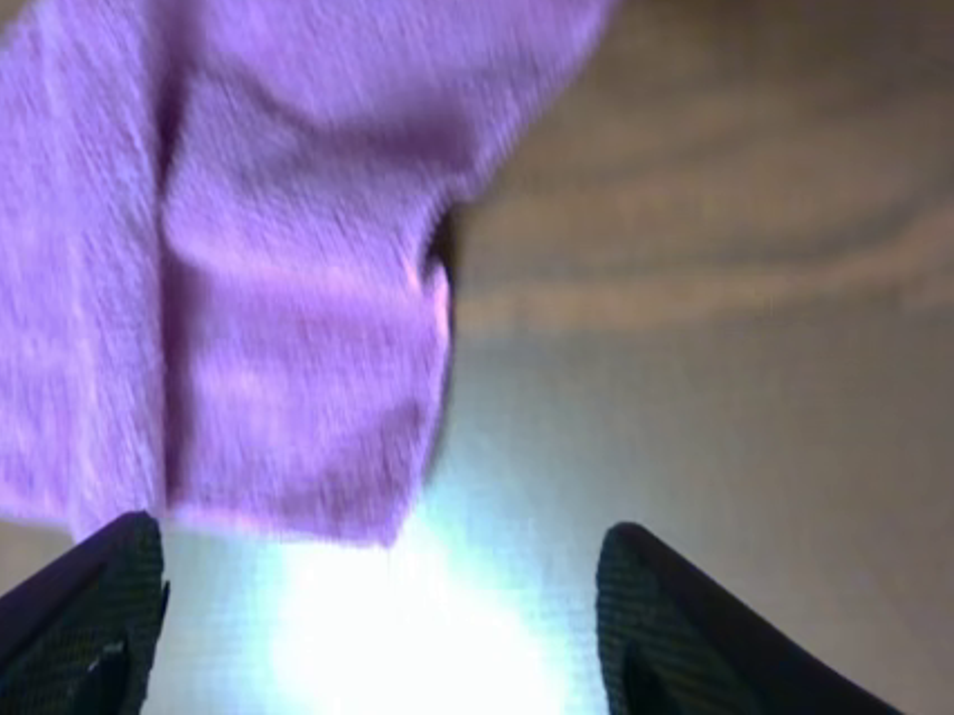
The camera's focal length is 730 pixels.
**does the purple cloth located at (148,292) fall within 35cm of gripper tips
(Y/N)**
Y

